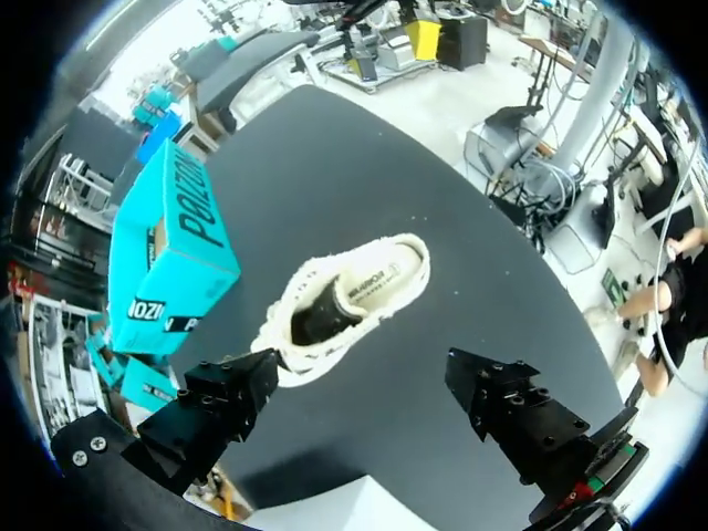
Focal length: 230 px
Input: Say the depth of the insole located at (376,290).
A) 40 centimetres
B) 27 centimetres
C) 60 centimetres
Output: B
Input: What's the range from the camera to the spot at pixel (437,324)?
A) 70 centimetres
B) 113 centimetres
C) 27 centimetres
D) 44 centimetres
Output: C
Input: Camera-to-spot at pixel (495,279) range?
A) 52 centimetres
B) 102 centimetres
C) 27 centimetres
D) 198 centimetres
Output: C
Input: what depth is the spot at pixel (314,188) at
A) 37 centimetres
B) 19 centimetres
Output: A
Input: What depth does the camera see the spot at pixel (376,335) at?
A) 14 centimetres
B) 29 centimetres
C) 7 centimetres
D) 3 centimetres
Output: B
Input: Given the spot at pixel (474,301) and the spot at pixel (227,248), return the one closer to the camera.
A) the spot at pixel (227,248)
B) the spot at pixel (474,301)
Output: B
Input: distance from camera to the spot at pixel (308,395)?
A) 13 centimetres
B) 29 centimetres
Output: B
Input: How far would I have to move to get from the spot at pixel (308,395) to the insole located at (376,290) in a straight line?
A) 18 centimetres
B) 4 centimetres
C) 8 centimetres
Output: A
